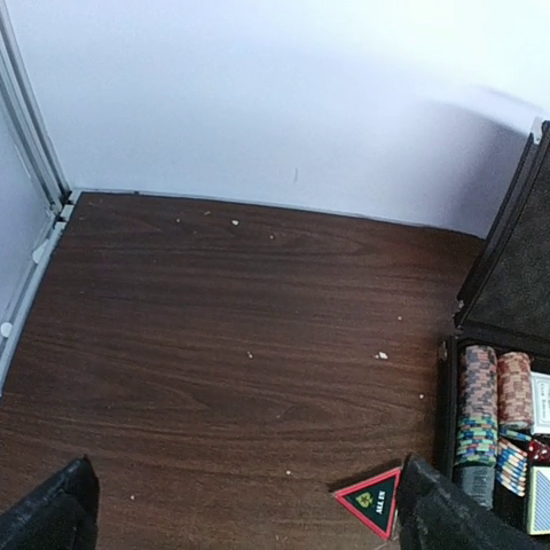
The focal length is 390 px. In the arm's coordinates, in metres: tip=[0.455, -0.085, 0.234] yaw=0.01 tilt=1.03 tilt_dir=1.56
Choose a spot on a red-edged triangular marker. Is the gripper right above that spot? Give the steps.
Red-edged triangular marker: pixel (369, 499)
Where the gripper would land: (236, 508)
Offset right in the picture ≈ 0.111 m
Offset up in the picture ≈ 0.002 m
Picture right, in the arm's axes = (cos(yaw), sin(yaw)) = (cos(0.01), sin(0.01)) = (1.000, 0.010)
Picture up, in the arm's axes = (-sin(yaw), cos(yaw)) = (-0.010, 1.000)
Move = offset right × picture right + offset up × picture up = 0.111 × (1.000, 0.010) + 0.002 × (-0.010, 1.000) = (0.111, 0.003) m
New position = tip + move = (0.455, -0.085) + (0.111, 0.003) = (0.566, -0.082) m
Distance to move = √(0.111² + 0.003²) = 0.111 m
Lined up (within 0.02 m)? 0.111 ≥ 0.02, so no
